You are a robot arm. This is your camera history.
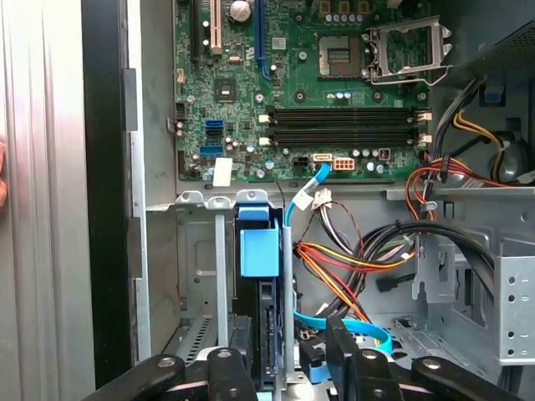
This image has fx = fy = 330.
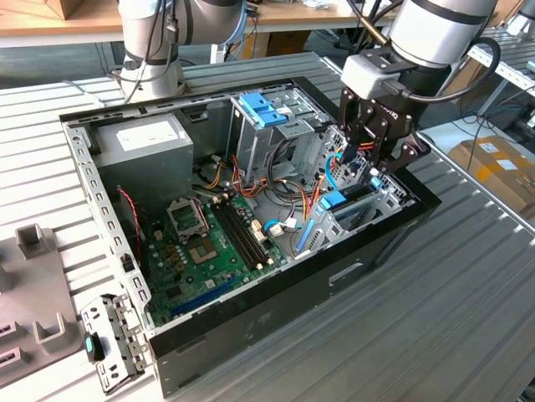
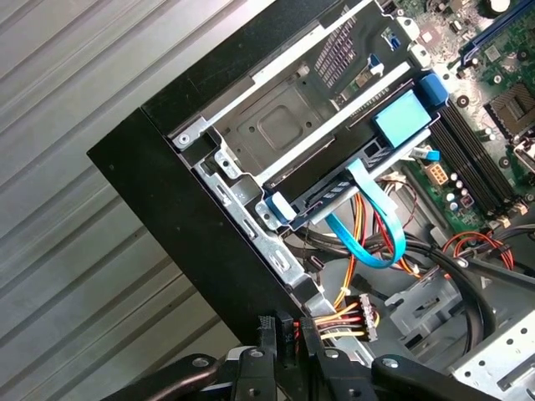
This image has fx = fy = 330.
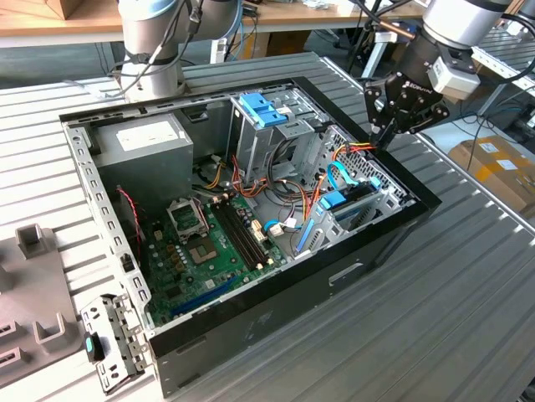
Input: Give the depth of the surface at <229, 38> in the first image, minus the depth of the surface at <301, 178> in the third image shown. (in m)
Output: 0.129 m
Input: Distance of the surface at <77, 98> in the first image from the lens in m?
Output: About 0.333 m
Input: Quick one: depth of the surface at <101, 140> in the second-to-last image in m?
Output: About 0.159 m
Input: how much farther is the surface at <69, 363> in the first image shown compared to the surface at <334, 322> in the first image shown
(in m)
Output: About 0.201 m
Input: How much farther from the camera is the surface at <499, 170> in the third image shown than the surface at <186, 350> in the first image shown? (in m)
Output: 0.069 m
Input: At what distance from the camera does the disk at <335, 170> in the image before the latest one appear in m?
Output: About 0.185 m
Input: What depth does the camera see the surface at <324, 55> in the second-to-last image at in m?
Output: About 0.274 m
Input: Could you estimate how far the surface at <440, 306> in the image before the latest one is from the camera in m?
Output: About 0.288 m
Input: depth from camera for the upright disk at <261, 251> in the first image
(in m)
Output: About 0.182 m
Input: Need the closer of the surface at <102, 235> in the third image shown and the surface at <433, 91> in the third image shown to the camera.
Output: The surface at <433, 91> in the third image shown
